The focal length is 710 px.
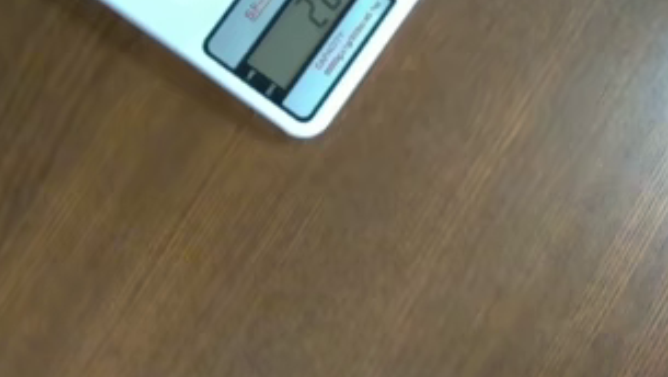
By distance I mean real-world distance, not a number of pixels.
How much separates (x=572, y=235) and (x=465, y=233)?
1.88 inches

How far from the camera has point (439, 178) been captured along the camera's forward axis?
31.8 cm

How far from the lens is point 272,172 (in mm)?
317

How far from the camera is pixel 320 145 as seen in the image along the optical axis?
0.318 m

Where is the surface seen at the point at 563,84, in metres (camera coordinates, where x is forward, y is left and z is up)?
(0.322, -0.104, 0.047)

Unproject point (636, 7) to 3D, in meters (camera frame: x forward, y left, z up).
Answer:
(0.325, -0.139, 0.083)

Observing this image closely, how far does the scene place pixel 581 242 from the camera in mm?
317

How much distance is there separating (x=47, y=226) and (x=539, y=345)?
0.223 metres

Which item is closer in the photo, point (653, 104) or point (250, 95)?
point (250, 95)

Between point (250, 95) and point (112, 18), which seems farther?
point (112, 18)

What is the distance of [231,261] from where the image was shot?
313 mm

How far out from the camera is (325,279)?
0.314 meters

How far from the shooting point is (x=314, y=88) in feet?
0.995

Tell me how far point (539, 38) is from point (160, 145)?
17.8cm

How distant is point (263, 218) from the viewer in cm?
31.5

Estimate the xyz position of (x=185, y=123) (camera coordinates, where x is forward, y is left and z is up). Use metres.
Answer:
(0.317, 0.067, 0.029)

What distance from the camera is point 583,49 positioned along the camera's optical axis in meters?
0.323

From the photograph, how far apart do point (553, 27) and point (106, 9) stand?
20.4 cm

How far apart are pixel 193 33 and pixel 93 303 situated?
12.5cm

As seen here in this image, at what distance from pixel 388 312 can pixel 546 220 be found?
81 millimetres
